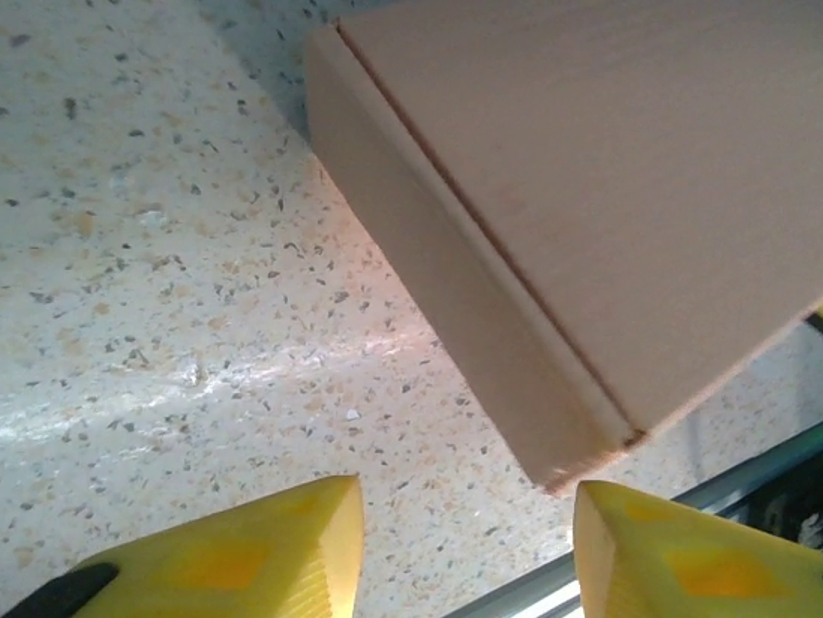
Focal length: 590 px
I'm the arm. In my wrist camera, how far is the box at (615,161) above or below where I'm pointing (mm)? Reply in plain English.
=> A correction of 44 mm up.
In gripper-forward terms, how far away is the box from the tips (mm)? Reply in plain English.
=> The box is 50 mm ahead.
what's the side-to-side gap from the fingers to the box
Answer in mm. Reply in plain English.
=> It comes to 29 mm to the right.
